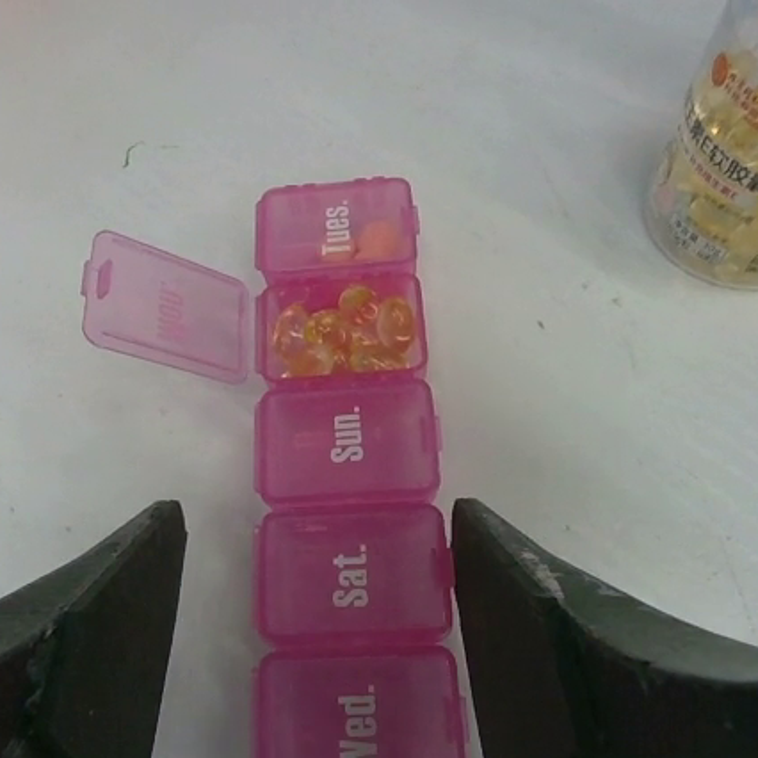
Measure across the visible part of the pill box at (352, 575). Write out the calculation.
Real size ≈ 2.7 cm
Opposite edges: (350, 509), (355, 646)
Apparent size = √((355 - 350)² + (646 - 509)²) = 137 px
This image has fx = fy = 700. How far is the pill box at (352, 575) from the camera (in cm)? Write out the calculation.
Depth = focal length · real size / apparent size = 700 · 2.7 / 137 = 13.8 cm
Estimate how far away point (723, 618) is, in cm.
15.0
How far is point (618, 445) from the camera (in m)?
0.167
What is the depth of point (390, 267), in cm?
16.6
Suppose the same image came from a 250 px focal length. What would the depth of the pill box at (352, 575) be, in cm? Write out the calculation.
Depth = focal length · real size / apparent size = 250 · 2.7 / 137 = 4.9 cm
